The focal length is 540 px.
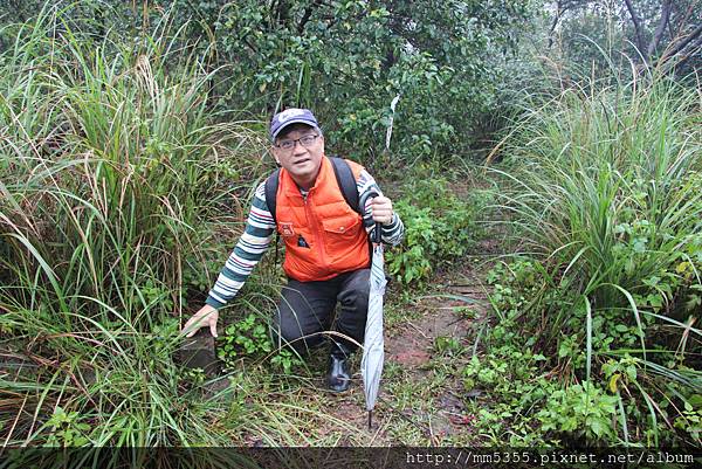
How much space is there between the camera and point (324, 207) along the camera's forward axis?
8.26 feet

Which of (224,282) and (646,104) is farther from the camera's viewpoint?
(646,104)

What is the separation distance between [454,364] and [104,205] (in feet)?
6.22

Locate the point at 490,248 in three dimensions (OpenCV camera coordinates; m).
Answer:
(1.03, 0.10, 3.96)

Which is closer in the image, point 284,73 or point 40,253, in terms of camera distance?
point 40,253

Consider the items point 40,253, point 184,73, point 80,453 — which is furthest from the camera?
point 184,73

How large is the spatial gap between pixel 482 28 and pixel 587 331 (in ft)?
8.83

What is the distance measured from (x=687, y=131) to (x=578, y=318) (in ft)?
6.16

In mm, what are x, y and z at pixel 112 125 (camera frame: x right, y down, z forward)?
(-1138, -520, 2568)

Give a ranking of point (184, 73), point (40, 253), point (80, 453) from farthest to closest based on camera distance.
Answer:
point (184, 73) → point (40, 253) → point (80, 453)

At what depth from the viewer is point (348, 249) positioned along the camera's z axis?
2.69 meters

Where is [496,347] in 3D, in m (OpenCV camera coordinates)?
(0.76, 0.59, 2.81)

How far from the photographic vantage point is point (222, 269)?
2.64 m

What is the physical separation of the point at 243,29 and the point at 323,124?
92 cm

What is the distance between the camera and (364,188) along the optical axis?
8.46 feet

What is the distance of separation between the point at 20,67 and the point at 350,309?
216 cm

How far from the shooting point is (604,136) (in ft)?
11.4

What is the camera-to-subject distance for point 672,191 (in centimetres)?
292

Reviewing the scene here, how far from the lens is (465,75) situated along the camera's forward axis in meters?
4.25

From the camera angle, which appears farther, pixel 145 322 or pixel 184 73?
pixel 184 73

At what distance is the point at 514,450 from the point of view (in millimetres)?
2297

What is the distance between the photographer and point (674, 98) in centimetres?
409

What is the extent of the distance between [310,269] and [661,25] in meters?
5.83
